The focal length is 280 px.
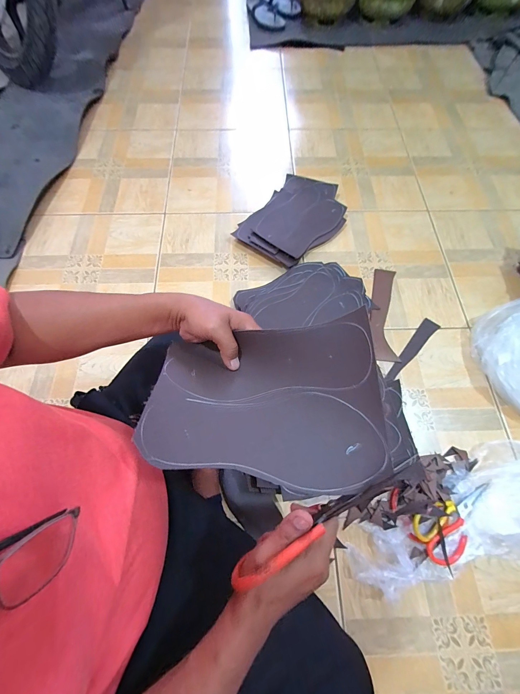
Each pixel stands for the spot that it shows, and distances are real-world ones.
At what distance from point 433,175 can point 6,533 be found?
123.6 cm

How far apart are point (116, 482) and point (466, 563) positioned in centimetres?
62.0

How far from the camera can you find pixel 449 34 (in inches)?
50.72

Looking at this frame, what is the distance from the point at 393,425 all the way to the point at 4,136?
147.9cm

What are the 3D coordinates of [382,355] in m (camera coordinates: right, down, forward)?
(0.293, 0.019, 0.665)

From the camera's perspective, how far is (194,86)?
1.060m

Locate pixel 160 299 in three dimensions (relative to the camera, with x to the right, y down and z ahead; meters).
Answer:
(-0.126, -0.061, 0.355)

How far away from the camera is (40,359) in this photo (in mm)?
349

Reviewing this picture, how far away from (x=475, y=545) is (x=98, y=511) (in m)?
0.642

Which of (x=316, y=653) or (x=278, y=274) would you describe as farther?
(x=278, y=274)

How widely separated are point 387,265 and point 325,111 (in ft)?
2.173

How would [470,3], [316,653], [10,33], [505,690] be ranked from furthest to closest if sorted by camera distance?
[470,3], [10,33], [505,690], [316,653]

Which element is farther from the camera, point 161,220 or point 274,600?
point 161,220

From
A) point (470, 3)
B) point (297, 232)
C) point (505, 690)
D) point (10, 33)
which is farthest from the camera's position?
point (470, 3)

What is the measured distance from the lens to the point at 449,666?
1.508ft

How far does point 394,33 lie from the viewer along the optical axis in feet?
4.086

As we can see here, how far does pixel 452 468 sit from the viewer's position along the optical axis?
570 millimetres

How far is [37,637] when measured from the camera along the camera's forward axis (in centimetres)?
17.4

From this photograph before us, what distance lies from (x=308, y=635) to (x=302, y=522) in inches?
10.59

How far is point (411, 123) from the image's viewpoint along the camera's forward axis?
0.991 m

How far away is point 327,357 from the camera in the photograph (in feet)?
1.021

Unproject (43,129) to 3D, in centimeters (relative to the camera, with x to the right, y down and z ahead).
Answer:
(-72.9, -73.4, 94.0)

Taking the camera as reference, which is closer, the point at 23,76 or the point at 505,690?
the point at 505,690
